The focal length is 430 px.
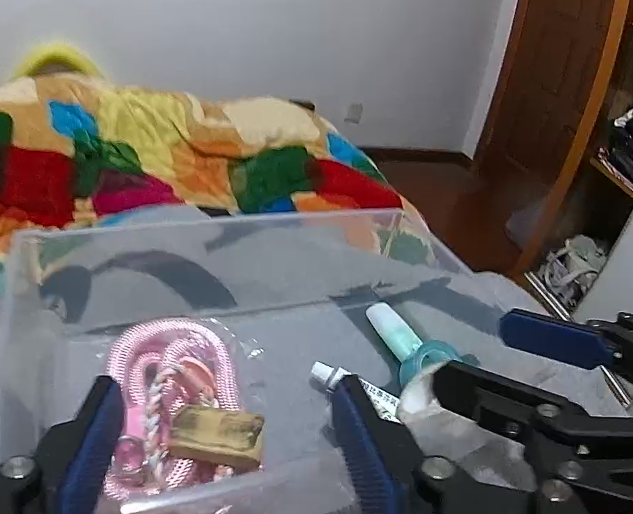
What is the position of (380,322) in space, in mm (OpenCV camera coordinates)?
(44, 44, 289)

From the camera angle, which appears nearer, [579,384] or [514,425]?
[514,425]

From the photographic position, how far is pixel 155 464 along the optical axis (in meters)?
0.151

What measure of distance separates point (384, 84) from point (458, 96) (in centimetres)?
54.5

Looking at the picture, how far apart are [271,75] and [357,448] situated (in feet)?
5.850

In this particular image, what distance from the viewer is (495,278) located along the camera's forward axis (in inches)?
15.99

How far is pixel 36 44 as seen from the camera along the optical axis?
1.129 m

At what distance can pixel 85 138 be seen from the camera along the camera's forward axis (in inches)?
23.56

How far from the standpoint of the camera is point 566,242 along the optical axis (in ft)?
4.724

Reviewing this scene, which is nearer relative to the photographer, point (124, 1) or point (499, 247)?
point (124, 1)

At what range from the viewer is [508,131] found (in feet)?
6.941

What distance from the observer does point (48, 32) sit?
1.128 meters

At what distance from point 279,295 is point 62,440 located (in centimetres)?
22.0

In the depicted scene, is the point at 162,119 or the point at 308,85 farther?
the point at 308,85

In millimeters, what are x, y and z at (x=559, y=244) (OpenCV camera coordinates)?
(949, -57, 1462)

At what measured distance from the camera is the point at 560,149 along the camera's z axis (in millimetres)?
1823

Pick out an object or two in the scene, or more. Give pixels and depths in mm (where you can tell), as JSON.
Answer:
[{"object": "teal tube", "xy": [395, 330], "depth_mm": 282}, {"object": "bagged pink rope", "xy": [171, 362]}, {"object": "patchwork quilt", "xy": [105, 161], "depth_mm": 622}, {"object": "clear plastic bin", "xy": [221, 238]}, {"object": "tan block", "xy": [219, 435], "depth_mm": 160}]

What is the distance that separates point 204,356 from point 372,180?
22.37 inches
